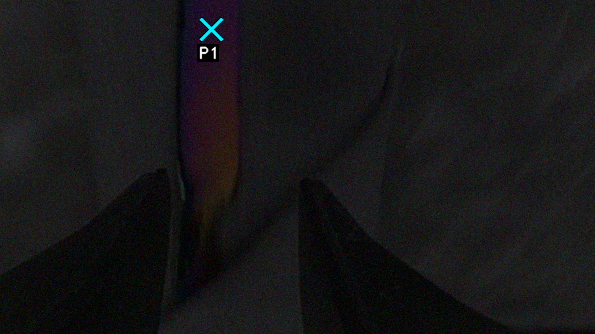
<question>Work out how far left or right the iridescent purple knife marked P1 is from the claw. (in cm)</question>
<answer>1.0cm left</answer>
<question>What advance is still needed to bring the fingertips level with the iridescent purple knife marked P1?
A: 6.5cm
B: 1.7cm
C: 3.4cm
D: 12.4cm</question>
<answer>A: 6.5cm</answer>
